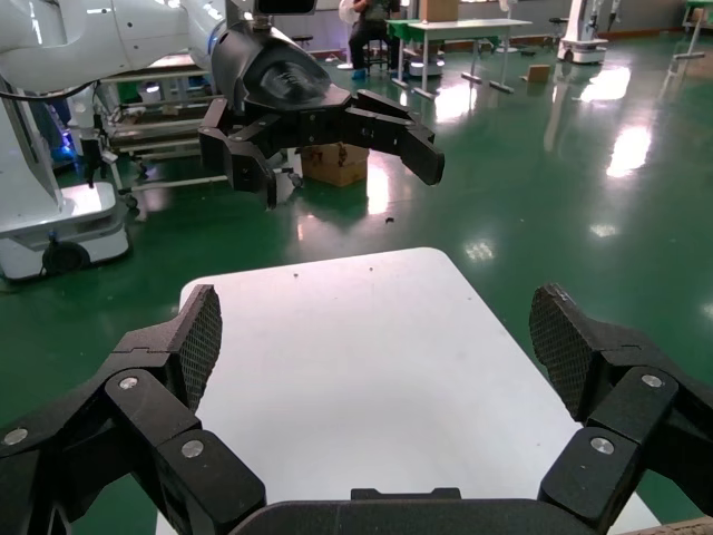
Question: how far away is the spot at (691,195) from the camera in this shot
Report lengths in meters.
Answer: 2.497 m

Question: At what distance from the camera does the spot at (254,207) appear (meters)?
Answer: 2.566 m

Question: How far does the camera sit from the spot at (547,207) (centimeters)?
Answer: 243.1 cm

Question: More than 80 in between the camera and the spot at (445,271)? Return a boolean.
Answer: False

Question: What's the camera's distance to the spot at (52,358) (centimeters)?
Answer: 159.1 cm

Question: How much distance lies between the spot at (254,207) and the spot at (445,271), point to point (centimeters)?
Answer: 178.7 cm

